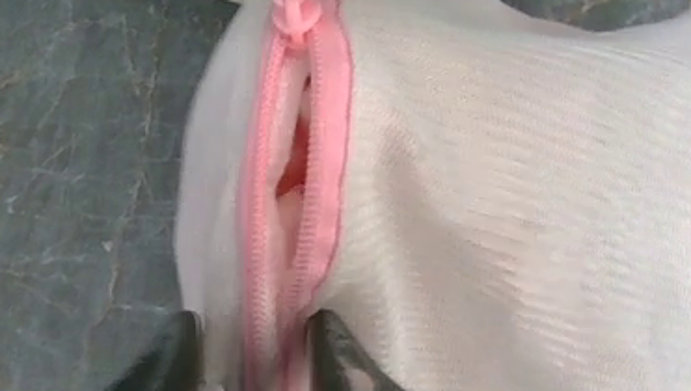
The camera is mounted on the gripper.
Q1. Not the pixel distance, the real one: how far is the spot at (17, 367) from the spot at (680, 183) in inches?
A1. 10.8

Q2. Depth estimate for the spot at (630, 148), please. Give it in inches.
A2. 6.3

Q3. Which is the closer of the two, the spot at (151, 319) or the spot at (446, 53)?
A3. spot at (446, 53)

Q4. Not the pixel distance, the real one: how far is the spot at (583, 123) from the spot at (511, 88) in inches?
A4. 0.6

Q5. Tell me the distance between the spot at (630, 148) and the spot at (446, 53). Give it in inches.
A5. 1.6

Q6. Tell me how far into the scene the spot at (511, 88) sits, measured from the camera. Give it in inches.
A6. 6.0

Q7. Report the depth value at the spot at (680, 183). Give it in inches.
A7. 6.4

